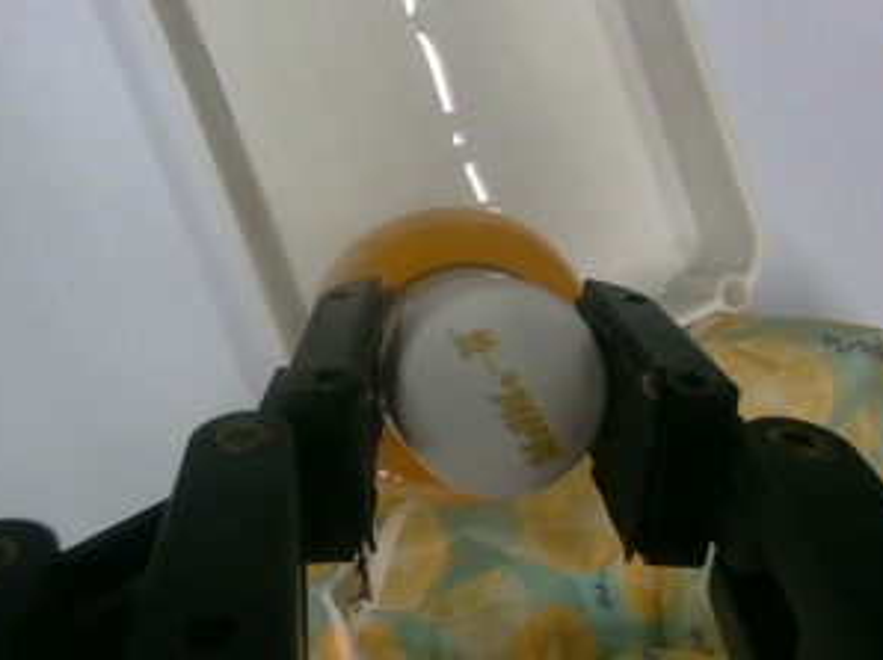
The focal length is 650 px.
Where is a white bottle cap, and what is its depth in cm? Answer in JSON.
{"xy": [493, 371], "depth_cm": 8.6}
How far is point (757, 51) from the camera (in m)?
0.313
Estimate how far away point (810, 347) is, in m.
0.248
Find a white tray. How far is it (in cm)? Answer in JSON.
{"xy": [410, 81], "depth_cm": 27.6}
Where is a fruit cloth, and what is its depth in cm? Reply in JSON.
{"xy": [564, 611], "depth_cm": 29.2}
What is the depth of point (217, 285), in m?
0.262
